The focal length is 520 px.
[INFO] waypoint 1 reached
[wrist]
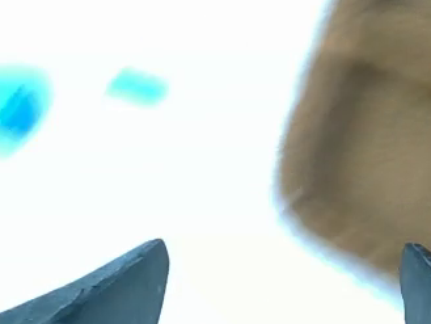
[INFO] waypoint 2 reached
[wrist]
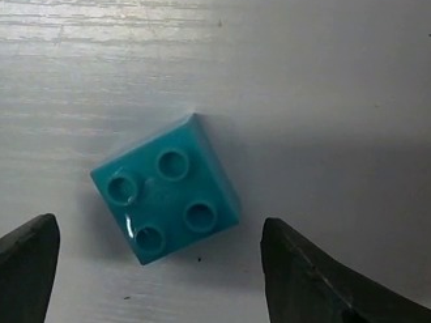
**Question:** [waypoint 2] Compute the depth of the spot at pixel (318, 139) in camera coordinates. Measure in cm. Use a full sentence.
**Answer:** The spot at pixel (318, 139) sits 15.0 centimetres from the camera.

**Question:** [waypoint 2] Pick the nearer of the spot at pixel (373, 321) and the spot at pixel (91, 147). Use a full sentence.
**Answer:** Depth-wise, of the spot at pixel (373, 321) and the spot at pixel (91, 147), the nearer is the spot at pixel (373, 321).

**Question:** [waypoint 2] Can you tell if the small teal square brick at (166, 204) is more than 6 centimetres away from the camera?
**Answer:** yep

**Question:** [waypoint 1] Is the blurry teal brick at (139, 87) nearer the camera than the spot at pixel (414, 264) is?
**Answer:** nope

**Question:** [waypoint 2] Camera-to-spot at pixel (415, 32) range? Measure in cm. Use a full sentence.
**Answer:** The z-distance from the camera to the spot at pixel (415, 32) is 14.2 centimetres.

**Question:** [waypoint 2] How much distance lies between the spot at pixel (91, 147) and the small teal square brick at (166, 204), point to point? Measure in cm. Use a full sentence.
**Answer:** The estimated distance from the small teal square brick at (166, 204) to the spot at pixel (91, 147) is 3.3 centimetres.

